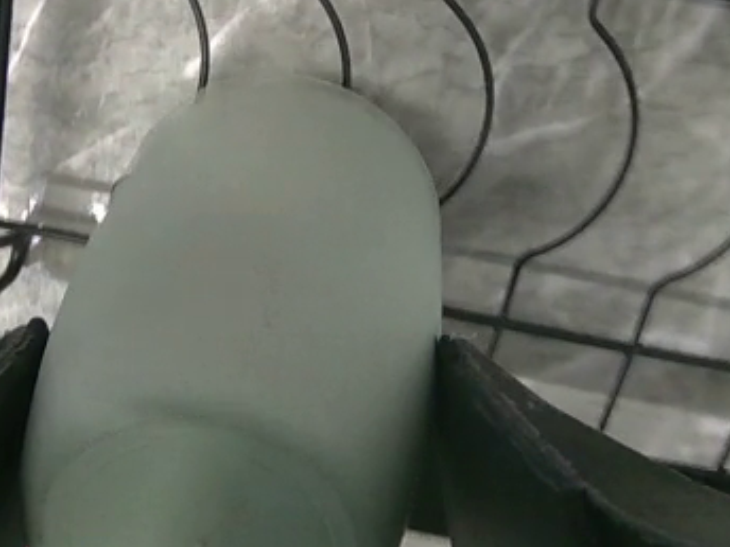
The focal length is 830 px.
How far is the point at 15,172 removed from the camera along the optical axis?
23.3 cm

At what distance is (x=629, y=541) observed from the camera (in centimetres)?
7.1

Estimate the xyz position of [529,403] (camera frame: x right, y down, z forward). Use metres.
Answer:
(0.022, 0.017, 0.113)

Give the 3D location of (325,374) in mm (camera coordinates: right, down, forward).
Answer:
(-5, 13, 110)

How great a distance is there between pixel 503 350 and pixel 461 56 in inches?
3.45

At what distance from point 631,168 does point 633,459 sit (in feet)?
0.503

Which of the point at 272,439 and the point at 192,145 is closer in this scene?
the point at 272,439

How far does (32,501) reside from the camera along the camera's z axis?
0.108 meters

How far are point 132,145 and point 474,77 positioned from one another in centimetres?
9.6

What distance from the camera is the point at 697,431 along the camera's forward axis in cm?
26.2

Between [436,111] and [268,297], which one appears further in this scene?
[436,111]

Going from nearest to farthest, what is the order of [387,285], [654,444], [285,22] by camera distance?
1. [387,285]
2. [285,22]
3. [654,444]

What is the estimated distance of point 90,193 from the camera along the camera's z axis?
0.772ft

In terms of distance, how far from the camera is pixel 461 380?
12.9 cm

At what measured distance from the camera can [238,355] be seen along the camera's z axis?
0.107 m

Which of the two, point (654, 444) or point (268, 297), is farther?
point (654, 444)

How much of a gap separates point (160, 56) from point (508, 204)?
10.5 cm

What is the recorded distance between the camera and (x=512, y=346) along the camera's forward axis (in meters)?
0.253

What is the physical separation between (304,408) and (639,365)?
0.173 metres

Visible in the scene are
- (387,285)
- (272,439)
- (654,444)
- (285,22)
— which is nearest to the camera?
(272,439)

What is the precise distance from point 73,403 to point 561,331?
0.570 ft

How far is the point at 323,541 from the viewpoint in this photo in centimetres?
10.8

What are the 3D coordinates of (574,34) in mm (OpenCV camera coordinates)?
(54, -63, 222)
